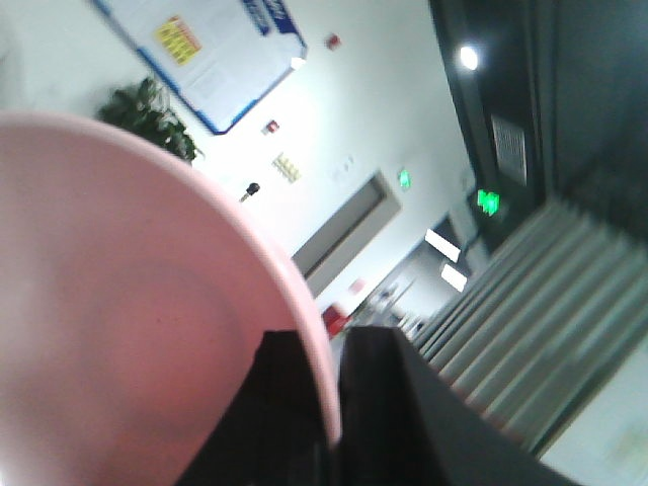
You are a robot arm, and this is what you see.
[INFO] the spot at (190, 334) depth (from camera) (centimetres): 15.5
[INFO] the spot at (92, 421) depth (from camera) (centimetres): 15.7
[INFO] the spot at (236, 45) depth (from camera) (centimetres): 255.4
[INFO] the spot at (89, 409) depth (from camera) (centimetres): 15.8
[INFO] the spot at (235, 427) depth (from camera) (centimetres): 8.4
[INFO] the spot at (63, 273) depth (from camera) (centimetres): 15.3
